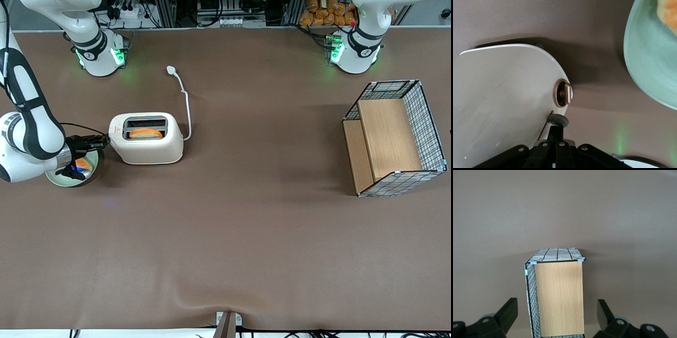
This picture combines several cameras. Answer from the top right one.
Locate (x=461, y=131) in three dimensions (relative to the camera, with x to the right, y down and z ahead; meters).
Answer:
(-0.087, 0.039, 0.110)

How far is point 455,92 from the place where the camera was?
0.147m

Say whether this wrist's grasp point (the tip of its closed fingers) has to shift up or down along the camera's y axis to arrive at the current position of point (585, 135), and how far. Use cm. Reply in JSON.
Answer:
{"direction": "down", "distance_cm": 10.3}

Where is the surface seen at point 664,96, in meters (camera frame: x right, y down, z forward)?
(0.115, 0.015, 0.158)

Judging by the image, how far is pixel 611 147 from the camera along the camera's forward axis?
0.413m

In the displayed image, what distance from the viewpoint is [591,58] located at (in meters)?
0.179

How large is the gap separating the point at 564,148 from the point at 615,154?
43.2 cm

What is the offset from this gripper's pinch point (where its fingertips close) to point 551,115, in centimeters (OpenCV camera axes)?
(-0.7, -1.7, 0.2)

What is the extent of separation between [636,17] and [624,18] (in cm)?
1.9

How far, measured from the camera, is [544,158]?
3.58 inches

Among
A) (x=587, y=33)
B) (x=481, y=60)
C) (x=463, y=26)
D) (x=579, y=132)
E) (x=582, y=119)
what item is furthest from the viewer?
(x=579, y=132)

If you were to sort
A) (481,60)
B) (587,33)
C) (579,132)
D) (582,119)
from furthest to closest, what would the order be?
(579,132) > (582,119) > (481,60) > (587,33)

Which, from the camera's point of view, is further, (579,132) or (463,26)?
(579,132)

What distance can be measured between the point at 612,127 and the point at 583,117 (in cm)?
6.8

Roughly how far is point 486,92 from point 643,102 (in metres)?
0.215

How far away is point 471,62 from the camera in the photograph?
190 millimetres

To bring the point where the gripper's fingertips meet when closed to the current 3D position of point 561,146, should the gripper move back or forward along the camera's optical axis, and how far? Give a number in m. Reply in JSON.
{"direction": "back", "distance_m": 0.050}

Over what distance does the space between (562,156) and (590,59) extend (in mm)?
127

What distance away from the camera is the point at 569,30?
0.517 feet

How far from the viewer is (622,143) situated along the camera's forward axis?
0.358m

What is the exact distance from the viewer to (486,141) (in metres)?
0.110

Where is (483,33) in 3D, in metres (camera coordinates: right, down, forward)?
(-0.133, -0.081, 0.214)

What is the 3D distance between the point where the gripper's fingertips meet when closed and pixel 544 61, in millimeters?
84

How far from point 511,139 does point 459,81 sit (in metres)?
0.106

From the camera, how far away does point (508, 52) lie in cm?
17.0

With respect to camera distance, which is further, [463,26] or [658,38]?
[463,26]
